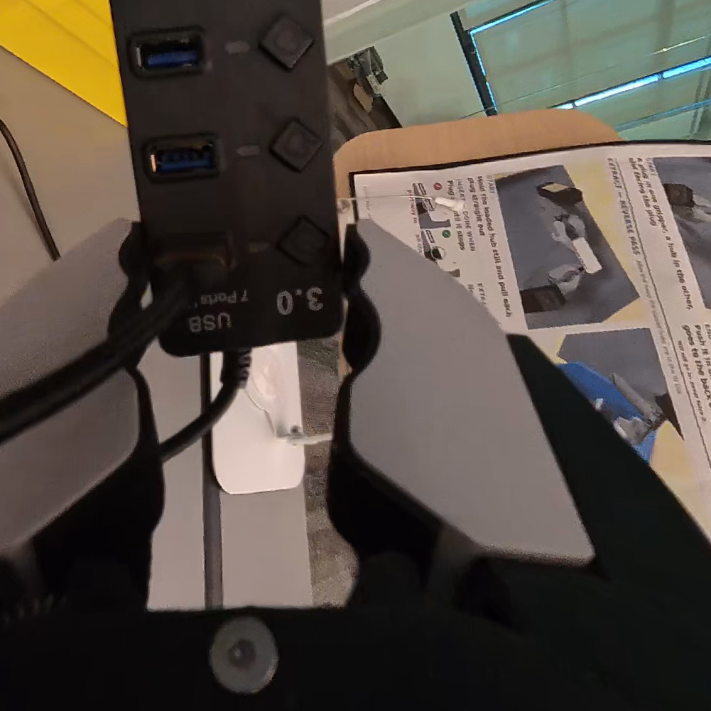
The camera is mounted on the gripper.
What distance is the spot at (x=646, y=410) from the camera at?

About 17.2in from the camera.

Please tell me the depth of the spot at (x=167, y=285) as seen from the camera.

Around 4.3in.

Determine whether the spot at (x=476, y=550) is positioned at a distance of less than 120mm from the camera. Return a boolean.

True

